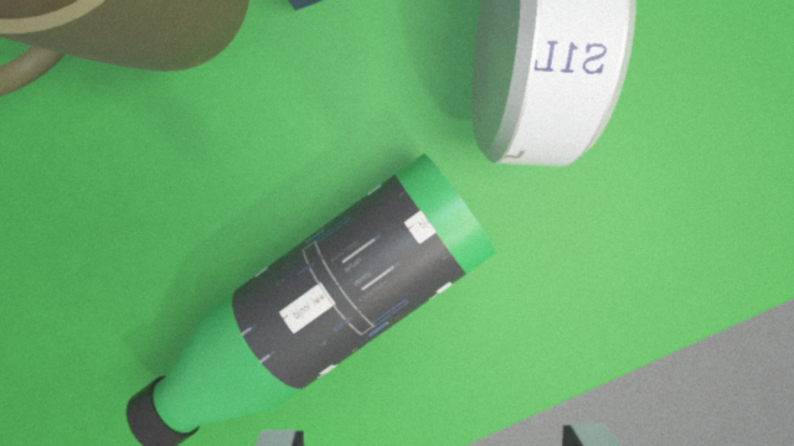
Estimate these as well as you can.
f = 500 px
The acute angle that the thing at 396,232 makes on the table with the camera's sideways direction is 36°.
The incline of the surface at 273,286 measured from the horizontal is 49°.
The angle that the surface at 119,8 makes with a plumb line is 0°.
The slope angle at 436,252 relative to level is 12°.
